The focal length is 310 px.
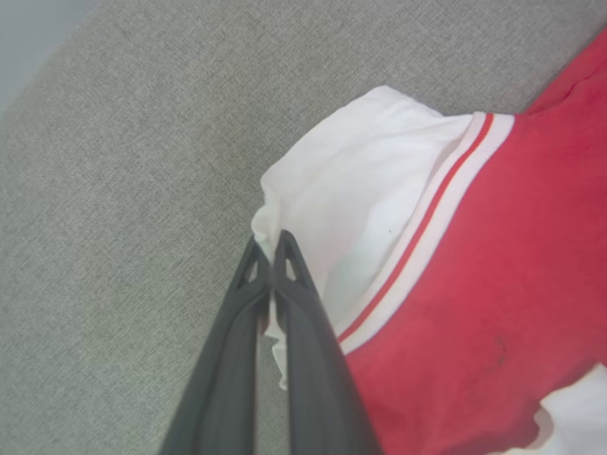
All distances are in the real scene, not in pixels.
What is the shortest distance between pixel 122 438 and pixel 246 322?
6.50 inches

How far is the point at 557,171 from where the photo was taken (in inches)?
6.19

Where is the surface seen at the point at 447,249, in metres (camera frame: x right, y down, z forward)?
(0.072, 0.011, 0.157)

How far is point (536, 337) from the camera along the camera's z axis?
6.21 inches

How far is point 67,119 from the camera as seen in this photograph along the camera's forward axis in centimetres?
17.1

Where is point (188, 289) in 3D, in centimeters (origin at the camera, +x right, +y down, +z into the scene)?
(-6.2, 3.4, 16.6)

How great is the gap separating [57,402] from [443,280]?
22.6cm

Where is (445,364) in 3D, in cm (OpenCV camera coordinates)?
(7.0, 6.7, 15.6)

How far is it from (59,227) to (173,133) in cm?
8.7

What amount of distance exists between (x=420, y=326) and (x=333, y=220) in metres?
0.067

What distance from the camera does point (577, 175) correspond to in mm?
156

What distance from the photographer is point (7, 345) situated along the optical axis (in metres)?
0.170

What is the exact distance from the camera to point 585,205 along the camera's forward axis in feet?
0.516

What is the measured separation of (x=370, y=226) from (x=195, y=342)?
0.112 metres

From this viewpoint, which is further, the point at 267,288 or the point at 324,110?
the point at 324,110

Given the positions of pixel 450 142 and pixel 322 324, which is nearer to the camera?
pixel 322 324

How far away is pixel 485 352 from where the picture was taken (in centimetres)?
15.7

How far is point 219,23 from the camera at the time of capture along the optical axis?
0.548ft

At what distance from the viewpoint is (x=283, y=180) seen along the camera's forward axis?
0.150 m

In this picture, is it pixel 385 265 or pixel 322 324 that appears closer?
pixel 322 324

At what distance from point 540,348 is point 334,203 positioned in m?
0.126
